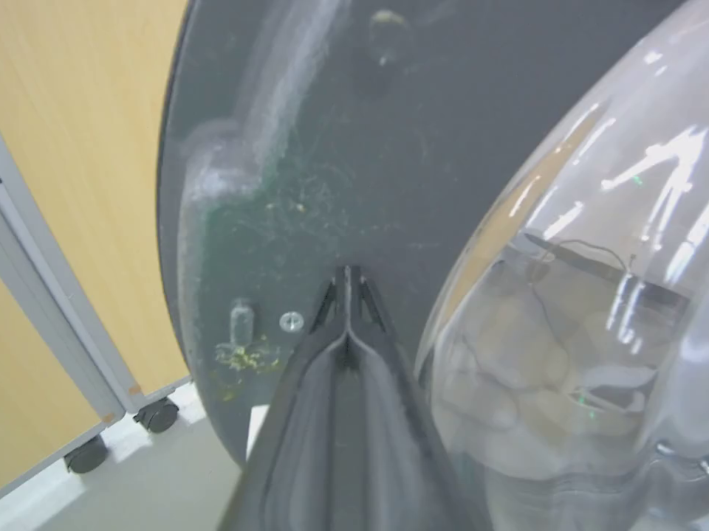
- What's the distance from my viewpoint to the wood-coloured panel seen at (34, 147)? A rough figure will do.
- 350 millimeters
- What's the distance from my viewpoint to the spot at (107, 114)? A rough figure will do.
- 372 millimeters
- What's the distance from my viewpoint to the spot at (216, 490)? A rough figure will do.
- 591 millimeters
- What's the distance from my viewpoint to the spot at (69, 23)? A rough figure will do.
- 313 millimeters
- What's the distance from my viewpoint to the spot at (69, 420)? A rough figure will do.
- 557 millimeters
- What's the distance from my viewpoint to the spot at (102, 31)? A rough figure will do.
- 333 millimeters
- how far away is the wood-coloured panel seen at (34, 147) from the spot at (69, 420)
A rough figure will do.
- 439 millimeters
